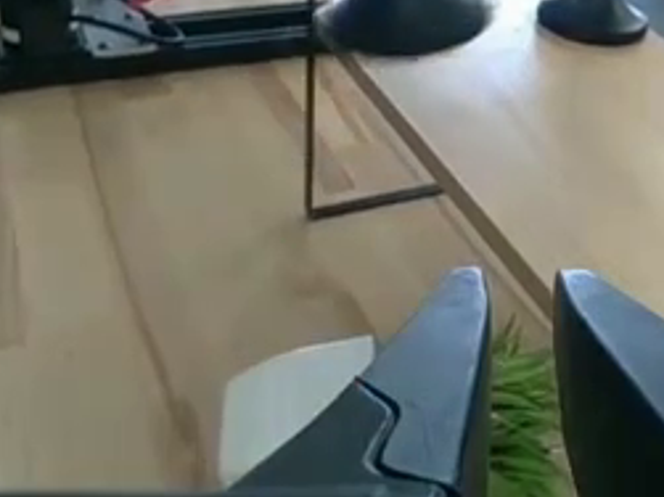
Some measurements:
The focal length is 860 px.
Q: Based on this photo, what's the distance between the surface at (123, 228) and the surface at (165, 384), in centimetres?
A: 14.0 cm
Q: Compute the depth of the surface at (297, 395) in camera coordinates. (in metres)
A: 0.388 m
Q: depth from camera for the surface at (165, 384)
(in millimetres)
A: 475 mm
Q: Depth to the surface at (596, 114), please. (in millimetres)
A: 422 mm
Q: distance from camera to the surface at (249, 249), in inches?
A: 22.2 in
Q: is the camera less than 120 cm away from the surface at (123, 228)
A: Yes
